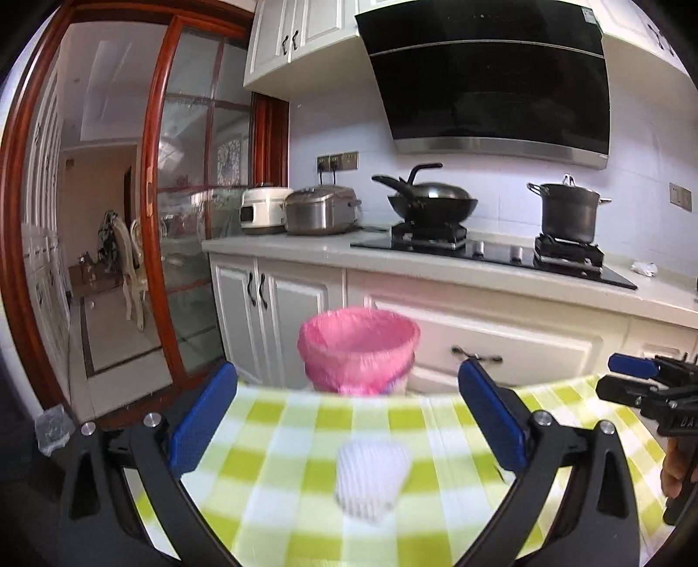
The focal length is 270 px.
distance camera the white scrap near column 371, row 480 Close to 21.7 centimeters.
Which is closer to where the photo was taken from, the surface at column 524, row 386 or the surface at column 179, row 425? The surface at column 179, row 425.
Please report how much more distance separates the camera from the surface at column 343, row 171 than from the surface at column 574, row 343. About 85.9 centimeters further away.
